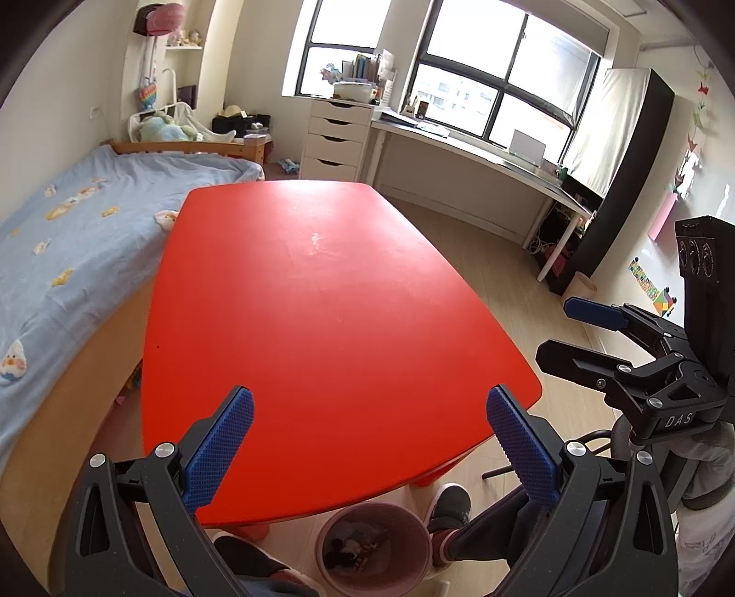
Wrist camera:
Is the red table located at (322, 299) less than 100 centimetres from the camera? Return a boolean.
true
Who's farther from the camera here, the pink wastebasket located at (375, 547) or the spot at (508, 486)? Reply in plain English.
Of the pink wastebasket located at (375, 547) and the spot at (508, 486), the one farther from the camera is the spot at (508, 486).
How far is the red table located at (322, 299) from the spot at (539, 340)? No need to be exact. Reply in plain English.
The distance separating the red table located at (322, 299) and the spot at (539, 340) is roughly 125 centimetres.
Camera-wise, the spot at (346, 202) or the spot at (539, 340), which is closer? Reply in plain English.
For the spot at (346, 202) versus the spot at (539, 340), closer to the camera is the spot at (346, 202).
